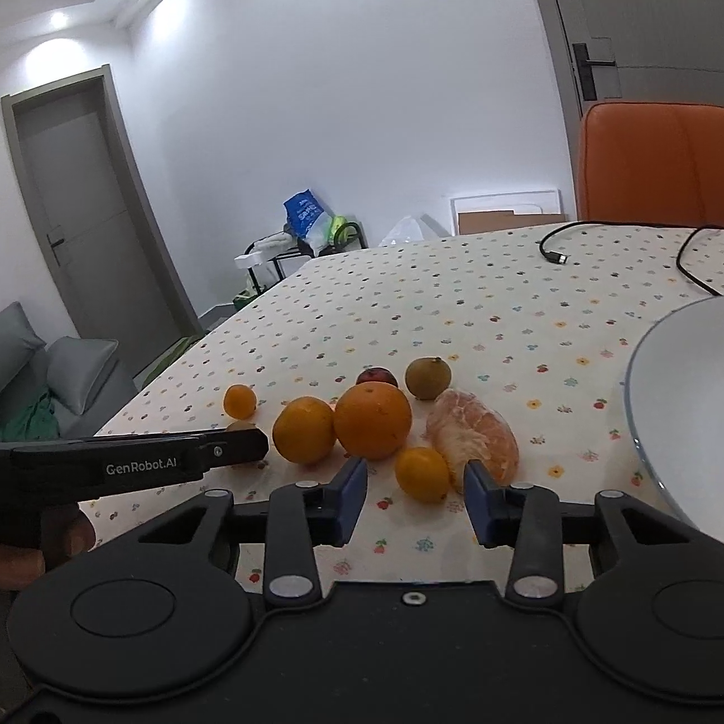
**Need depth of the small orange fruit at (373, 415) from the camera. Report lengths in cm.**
20.8

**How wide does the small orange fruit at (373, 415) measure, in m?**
0.040

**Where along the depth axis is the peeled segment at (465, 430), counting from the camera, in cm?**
20.0

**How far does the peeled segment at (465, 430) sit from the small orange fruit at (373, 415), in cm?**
4.7

